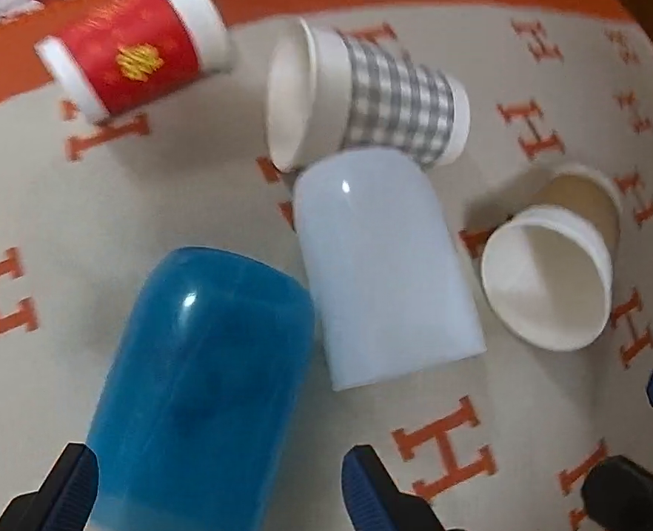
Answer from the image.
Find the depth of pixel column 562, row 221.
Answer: Around 7.3 in
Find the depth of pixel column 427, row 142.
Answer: Around 8.2 in
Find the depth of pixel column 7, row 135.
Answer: Around 8.1 in
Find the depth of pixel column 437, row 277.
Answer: Around 6.8 in
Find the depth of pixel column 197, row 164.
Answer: Around 8.8 in
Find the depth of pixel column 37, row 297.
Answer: Around 7.2 in
